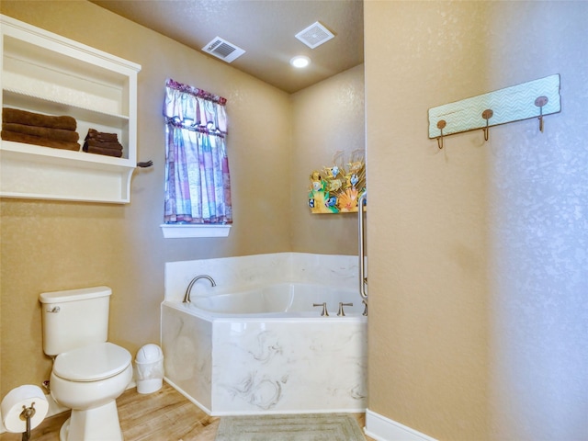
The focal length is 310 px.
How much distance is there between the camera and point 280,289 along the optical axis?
9.82 feet

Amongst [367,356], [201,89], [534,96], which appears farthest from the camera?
[201,89]

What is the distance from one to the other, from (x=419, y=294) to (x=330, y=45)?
6.73ft

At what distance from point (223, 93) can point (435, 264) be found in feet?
7.53

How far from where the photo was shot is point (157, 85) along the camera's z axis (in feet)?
7.68

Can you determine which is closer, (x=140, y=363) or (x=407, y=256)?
(x=407, y=256)

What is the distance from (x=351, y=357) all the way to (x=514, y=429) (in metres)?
0.82

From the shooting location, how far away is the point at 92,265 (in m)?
2.01

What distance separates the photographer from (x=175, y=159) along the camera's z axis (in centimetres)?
238

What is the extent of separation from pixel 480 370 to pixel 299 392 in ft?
3.31

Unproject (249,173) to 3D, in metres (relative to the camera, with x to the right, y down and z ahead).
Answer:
(-0.43, -0.46, 2.96)

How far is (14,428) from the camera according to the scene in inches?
52.2

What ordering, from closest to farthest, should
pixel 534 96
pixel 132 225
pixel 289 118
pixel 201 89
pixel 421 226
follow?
pixel 534 96
pixel 421 226
pixel 132 225
pixel 201 89
pixel 289 118

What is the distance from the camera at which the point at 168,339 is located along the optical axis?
2.24 m

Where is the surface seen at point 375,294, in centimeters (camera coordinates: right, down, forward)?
(44, 40, 167)

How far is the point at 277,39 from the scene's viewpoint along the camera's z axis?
240 cm

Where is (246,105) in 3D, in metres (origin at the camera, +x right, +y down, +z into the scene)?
(-0.46, -1.12, 2.96)

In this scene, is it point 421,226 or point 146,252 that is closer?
point 421,226

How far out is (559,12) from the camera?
3.84 ft

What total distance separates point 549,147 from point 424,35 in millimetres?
790

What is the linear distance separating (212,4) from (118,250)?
70.3 inches

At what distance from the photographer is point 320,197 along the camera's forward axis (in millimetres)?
3018

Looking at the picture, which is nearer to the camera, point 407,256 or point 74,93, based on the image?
point 407,256
